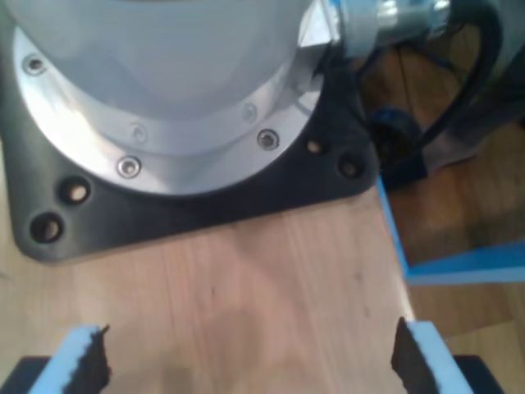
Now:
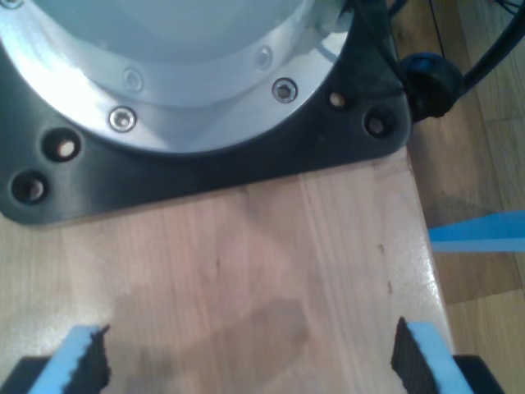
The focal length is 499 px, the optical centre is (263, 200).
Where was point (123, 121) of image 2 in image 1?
[129, 169]
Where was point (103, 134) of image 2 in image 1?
[111, 179]
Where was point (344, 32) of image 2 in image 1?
[317, 91]
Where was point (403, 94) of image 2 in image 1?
[370, 141]
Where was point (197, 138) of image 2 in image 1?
[193, 182]
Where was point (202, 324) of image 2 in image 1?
[198, 348]
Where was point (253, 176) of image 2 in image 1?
[242, 213]
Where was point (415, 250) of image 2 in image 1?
[388, 277]
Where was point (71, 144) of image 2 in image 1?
[83, 189]
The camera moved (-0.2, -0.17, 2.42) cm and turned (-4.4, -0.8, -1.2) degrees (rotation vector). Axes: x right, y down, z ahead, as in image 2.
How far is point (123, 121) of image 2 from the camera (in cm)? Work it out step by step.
Match in image 1: (129, 169)
Lens distortion: small
Corrected for the turn = (129, 169) rotated by (4.4, 0.8, 1.2) degrees = (136, 128)
Parallax in x = 136 - 123 = 13 px
Pixels from centre = 136 - 263 = -127 px
Depth = (focal length * move right - pixels from centre * move ahead) / parallax = (499 * (-0.2) - (-127) * 2.42) / 13 = (-99.8 - (-307.34)) / 13 = 207.54 / 13 = 16.0 cm
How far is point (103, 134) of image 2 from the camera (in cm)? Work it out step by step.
Match in image 1: (111, 179)
Lens distortion: small
Corrected for the turn = (111, 179) rotated by (4.4, 0.8, 1.2) degrees = (119, 137)
Parallax in x = 119 - 103 = 16 px
Pixels from centre = 119 - 263 = -144 px
Depth = (focal length * move right - pixels from centre * move ahead) / parallax = (499 * (-0.2) - (-144) * 2.42) / 16 = (-99.8 - (-348.48)) / 16 = 248.68 / 16 = 15.5 cm
